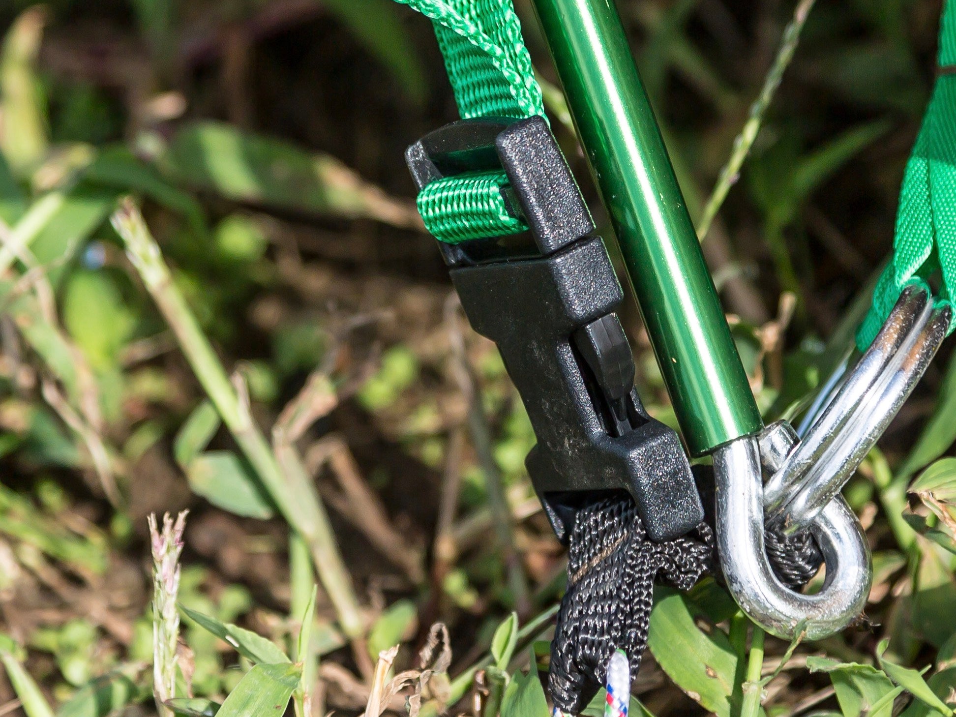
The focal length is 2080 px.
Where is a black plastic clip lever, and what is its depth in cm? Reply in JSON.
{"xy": [560, 331], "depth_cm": 28.5}
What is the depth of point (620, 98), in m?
0.298
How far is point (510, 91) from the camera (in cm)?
29.5
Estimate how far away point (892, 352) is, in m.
0.291
